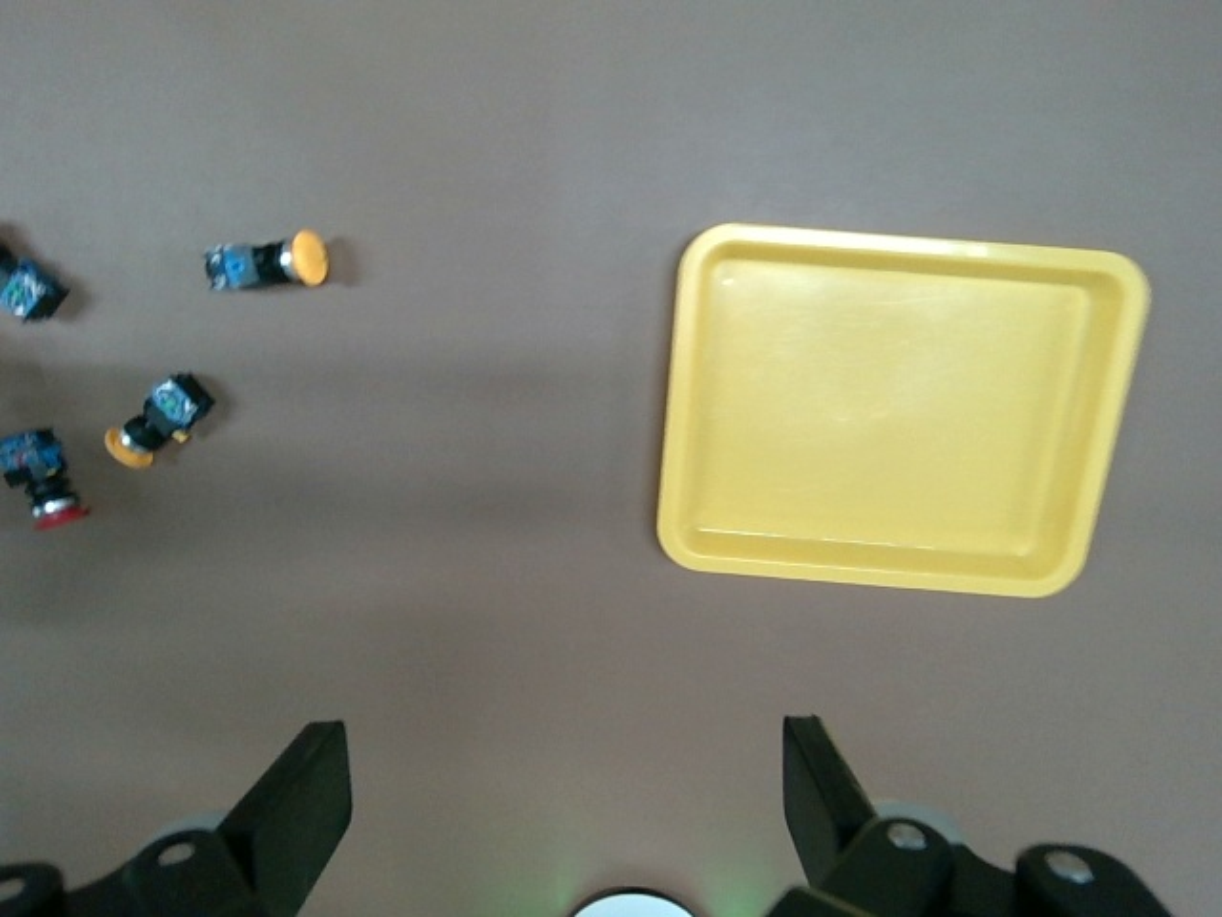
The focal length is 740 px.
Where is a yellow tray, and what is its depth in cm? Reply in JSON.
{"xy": [898, 554], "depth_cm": 59.5}
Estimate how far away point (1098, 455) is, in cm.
55.6
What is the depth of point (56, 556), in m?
0.64
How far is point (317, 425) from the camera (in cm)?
59.9
